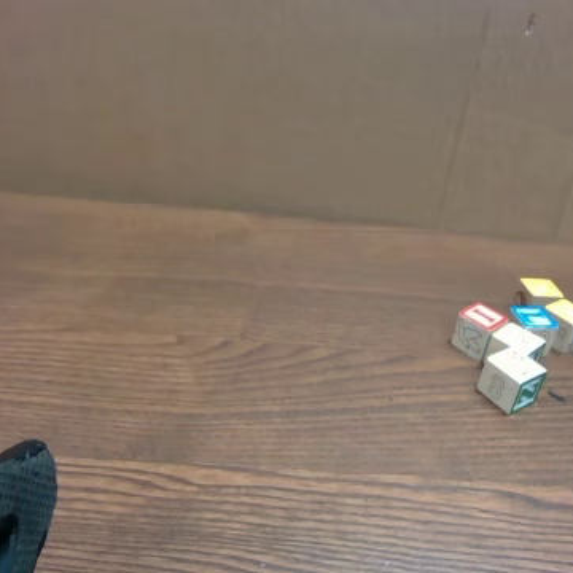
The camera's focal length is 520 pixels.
1. If the gripper closed right now aiming at the pale whitish block seen at (513, 374), on which side of the gripper, from the camera's view, would the pale whitish block seen at (513, 374) be left behind, right or left?
(A) right
(B) left
(A)
2. Does dragging the pale whitish block seen at (513, 374) rightward take it away from the middle of the image?
(A) no
(B) yes
(B)
